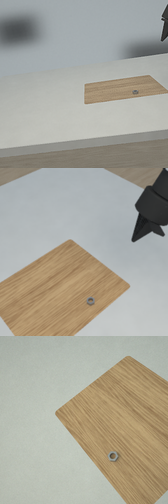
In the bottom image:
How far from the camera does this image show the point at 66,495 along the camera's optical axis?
356 mm

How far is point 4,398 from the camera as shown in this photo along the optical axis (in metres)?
0.538

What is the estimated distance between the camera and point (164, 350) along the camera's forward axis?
0.446 m

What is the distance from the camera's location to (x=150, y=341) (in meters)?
0.476

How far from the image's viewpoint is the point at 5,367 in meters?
0.602

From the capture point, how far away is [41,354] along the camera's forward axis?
1.916ft

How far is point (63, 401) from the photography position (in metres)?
0.468

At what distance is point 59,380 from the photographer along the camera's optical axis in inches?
20.00

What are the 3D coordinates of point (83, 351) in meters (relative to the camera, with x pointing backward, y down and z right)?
(-0.534, -0.208, 0.000)

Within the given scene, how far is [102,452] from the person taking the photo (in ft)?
1.222

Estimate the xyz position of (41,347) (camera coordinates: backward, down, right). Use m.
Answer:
(-0.599, -0.239, -0.138)

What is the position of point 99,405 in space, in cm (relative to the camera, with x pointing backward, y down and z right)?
(-42.9, -3.5, 3.8)
